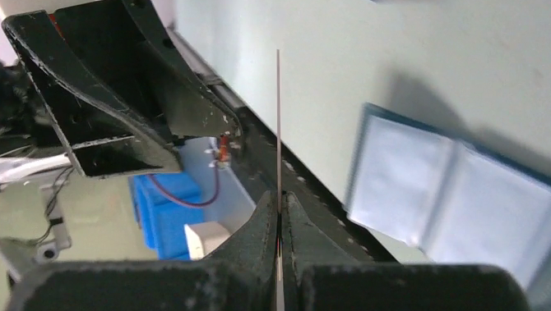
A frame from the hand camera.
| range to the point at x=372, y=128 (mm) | 261 |
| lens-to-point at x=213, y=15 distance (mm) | 544 |
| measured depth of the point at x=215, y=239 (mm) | 645 |
